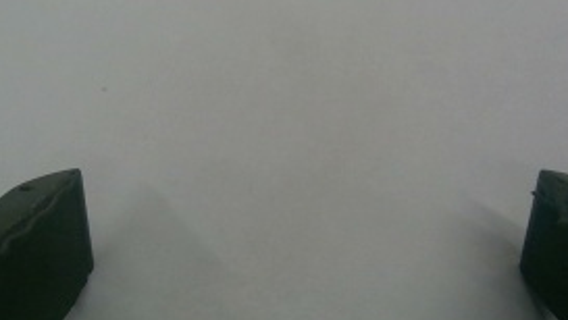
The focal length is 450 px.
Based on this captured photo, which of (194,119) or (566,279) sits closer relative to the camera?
(566,279)

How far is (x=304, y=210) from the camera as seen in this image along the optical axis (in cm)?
10.3

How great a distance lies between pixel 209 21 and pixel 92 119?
0.139 feet

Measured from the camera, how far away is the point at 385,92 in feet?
0.386

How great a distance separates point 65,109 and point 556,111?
12.4 cm

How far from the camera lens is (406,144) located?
0.112 m

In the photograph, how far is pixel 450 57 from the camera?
4.86 inches

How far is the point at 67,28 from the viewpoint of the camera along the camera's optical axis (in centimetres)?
12.4

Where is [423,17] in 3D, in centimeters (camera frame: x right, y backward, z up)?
(3.9, -13.0, 4.0)

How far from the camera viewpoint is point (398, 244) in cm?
10.1

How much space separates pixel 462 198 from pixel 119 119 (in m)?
0.085

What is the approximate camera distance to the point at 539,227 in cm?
8.3

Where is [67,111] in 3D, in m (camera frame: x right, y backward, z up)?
(-0.055, -0.112, 0.012)

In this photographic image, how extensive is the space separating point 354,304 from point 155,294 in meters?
0.042

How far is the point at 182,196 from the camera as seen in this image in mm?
104

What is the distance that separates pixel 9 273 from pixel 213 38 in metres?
0.083

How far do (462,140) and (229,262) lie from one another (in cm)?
6.4

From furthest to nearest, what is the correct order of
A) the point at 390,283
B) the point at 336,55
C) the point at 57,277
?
the point at 336,55
the point at 390,283
the point at 57,277

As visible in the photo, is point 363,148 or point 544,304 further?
point 363,148

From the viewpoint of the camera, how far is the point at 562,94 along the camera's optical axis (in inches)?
4.69

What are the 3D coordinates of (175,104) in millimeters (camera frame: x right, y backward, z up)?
(-28, -114, 14)

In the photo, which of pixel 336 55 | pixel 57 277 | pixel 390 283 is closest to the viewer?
pixel 57 277

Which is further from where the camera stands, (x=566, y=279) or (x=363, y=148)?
(x=363, y=148)
